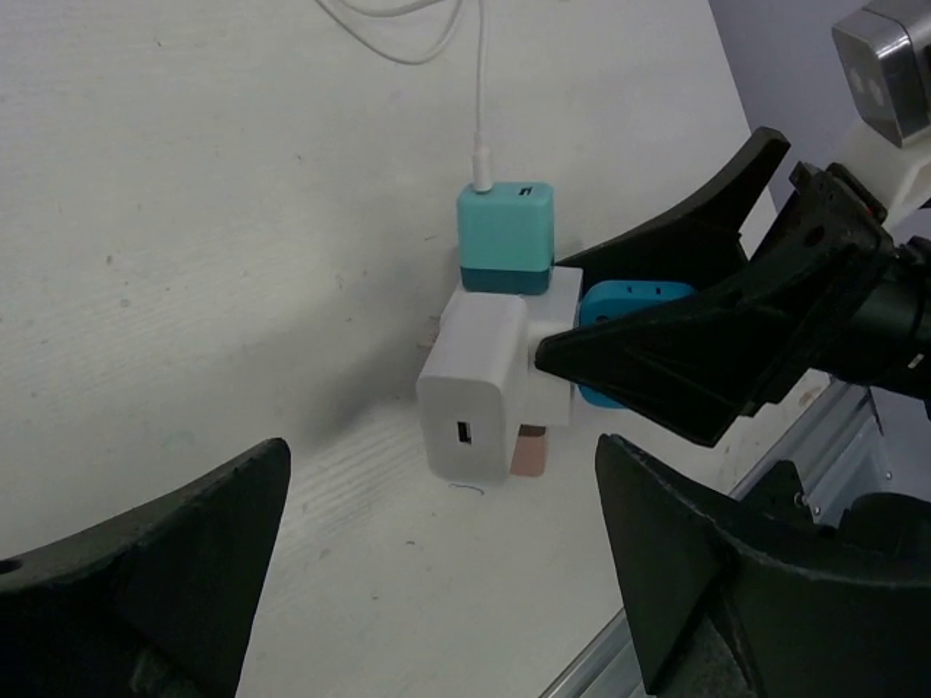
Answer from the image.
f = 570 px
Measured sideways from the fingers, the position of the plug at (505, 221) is 22 millimetres right.
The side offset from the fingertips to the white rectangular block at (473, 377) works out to 8 millimetres right.
